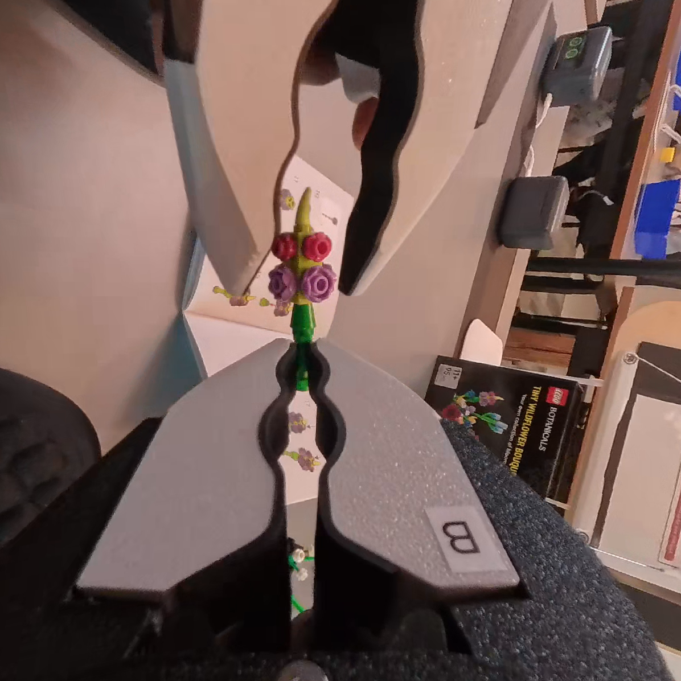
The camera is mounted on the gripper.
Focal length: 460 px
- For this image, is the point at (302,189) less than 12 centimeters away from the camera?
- Nope.
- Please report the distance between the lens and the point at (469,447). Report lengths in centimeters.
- 8.9 centimeters.
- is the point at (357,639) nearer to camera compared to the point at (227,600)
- Nope.
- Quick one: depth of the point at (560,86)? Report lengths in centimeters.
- 59.6 centimeters.
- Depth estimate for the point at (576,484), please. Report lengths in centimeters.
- 48.8 centimeters.
